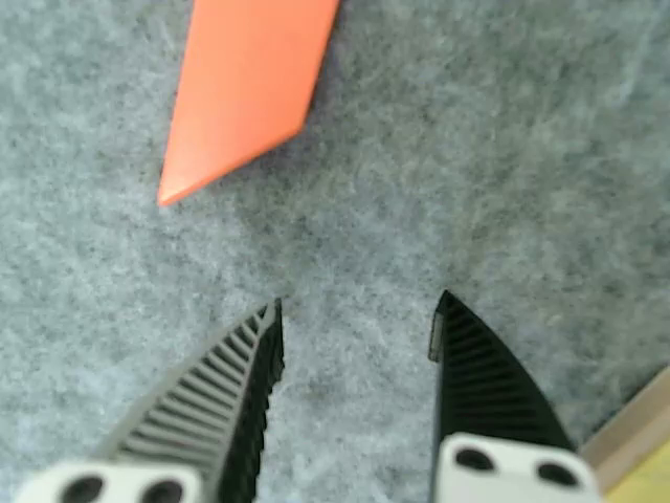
**Question:** Which one is closer to the lens, pixel (148, 224) or the tray at pixel (628, 445), in this image? Answer in JSON.
**Answer:** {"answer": "pixel (148, 224)"}

**Question:** How far into the scene is pixel (541, 18), counting from the camera? Use millimetres. Answer in JSON.
**Answer:** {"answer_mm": 99}

**Question:** Length of the straight line joining pixel (170, 66) and the tray at pixel (628, 445)? Use millimetres. Answer in JSON.
**Answer:** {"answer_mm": 156}

**Question:** Measure pixel (93, 157) to pixel (541, 18), straight line. Use millimetres. Answer in JSON.
**Answer:** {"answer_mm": 102}

**Question:** Check the photo: how much farther is pixel (170, 66) than pixel (196, 463)? Use millimetres. Answer in JSON.
**Answer:** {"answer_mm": 25}

**Question:** Straight-line distance, pixel (196, 463) to pixel (148, 224)? Use millimetres. Answer in JSON.
**Answer:** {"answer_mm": 61}

